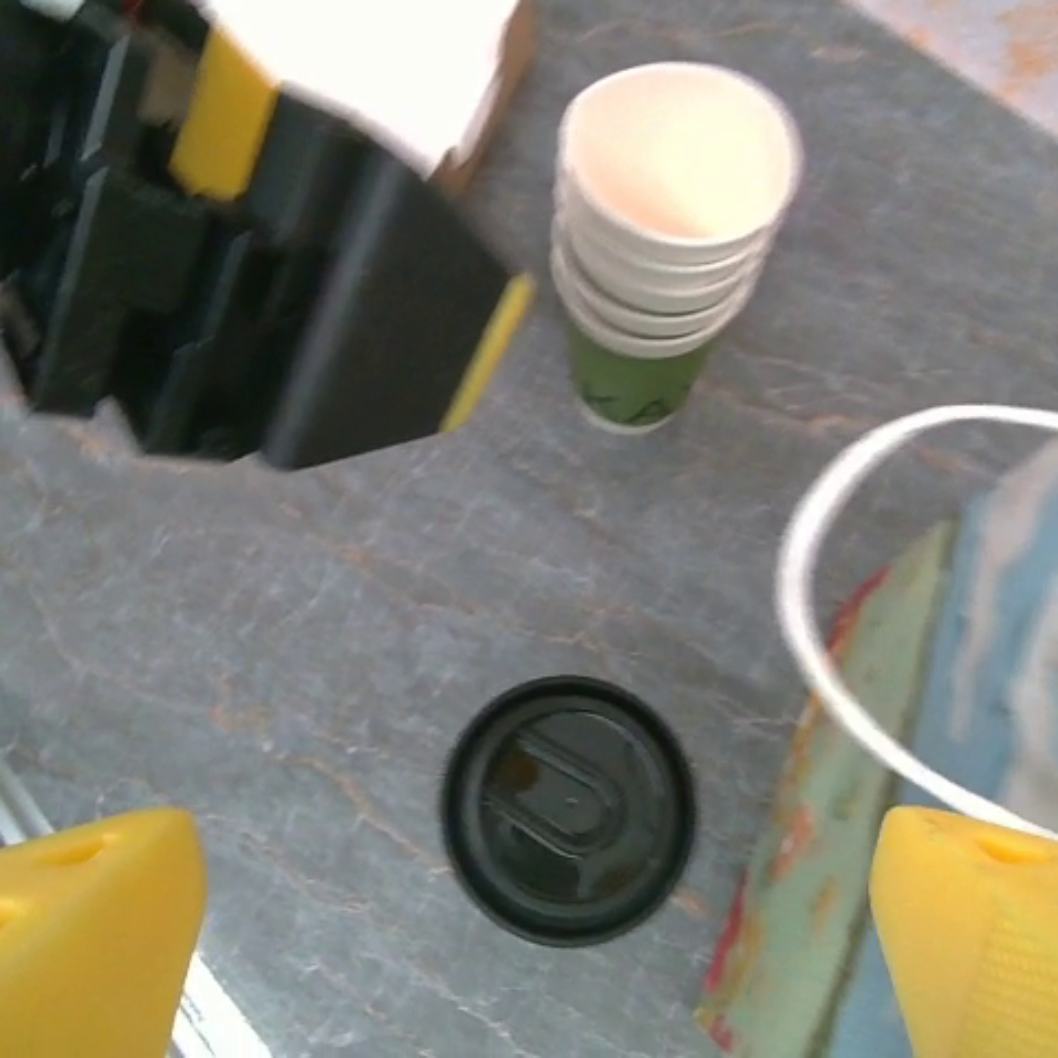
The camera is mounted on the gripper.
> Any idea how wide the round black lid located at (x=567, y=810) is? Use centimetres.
8.4 centimeters
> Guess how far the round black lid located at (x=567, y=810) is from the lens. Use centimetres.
28.5 centimeters
